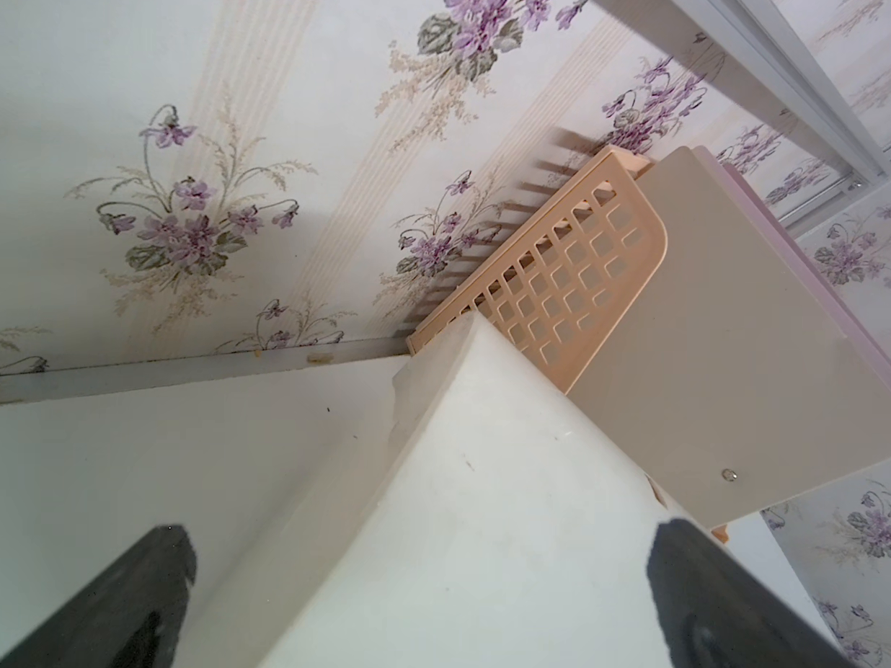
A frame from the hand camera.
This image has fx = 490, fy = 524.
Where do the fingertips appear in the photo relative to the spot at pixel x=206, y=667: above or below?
The fingertips appear above the spot at pixel x=206, y=667 in the photo.

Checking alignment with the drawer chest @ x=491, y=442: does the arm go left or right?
Going by the photo, right.

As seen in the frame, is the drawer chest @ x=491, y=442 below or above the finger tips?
The drawer chest @ x=491, y=442 appears above the finger tips in the frame.

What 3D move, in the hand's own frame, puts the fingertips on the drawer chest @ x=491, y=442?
You'd move 2.6 cm right, 5.5 cm down and 8.0 cm forward.

